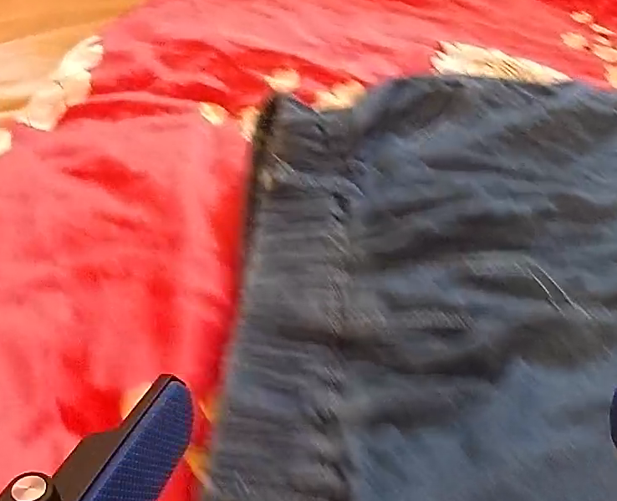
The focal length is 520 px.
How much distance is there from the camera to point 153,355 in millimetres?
174

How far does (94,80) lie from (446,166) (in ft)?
0.72

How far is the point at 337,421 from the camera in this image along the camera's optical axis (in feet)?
0.46

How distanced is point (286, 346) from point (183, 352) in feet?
0.13

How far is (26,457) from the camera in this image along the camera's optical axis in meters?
0.15

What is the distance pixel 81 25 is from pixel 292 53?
220mm

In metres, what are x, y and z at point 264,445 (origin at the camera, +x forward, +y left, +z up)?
(0.134, 0.013, -0.053)

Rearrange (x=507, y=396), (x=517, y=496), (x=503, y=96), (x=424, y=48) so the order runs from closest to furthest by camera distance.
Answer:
(x=517, y=496)
(x=507, y=396)
(x=503, y=96)
(x=424, y=48)

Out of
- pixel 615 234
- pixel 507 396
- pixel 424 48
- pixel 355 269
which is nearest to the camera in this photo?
pixel 507 396

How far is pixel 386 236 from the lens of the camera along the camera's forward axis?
0.628 feet

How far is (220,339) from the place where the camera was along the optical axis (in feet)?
0.59

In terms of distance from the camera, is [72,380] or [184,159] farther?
[184,159]

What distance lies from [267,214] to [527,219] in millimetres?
111

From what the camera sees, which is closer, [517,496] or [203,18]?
[517,496]

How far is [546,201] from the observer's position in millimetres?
218

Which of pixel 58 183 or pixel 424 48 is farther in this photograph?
pixel 424 48

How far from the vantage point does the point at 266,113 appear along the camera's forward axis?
0.734 ft

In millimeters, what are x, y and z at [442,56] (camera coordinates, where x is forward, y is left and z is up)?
(320, -87, 131)

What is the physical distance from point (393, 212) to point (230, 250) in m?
0.07

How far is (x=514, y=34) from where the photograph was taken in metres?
0.36

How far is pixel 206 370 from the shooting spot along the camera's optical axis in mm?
172

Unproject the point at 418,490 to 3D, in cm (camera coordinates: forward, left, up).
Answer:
(12.7, -2.8, -6.6)

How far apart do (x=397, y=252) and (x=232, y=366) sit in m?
0.07
